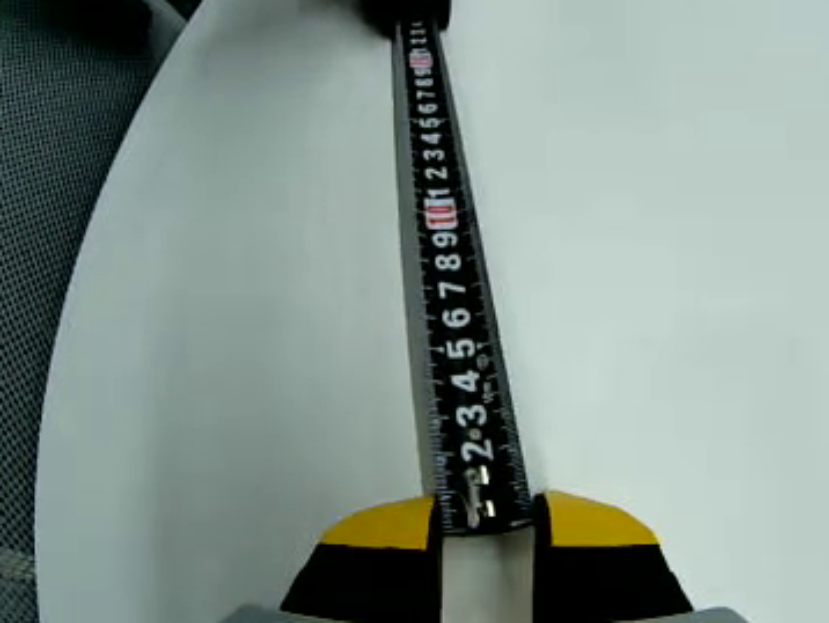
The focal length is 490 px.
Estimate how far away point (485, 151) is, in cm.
19.1
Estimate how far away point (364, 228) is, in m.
0.173
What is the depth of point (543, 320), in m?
0.152
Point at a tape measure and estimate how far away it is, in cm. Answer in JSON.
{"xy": [480, 487], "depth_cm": 11.4}
